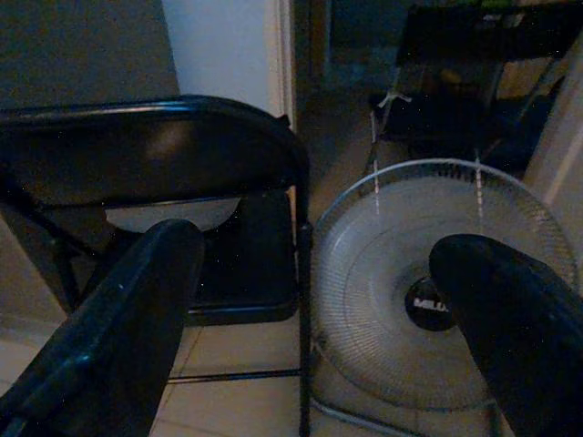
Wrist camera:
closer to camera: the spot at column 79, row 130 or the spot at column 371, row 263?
The spot at column 79, row 130.

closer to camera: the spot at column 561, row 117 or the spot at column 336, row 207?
The spot at column 336, row 207.

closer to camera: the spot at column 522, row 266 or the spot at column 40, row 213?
The spot at column 522, row 266.

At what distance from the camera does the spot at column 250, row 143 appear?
421 millimetres.

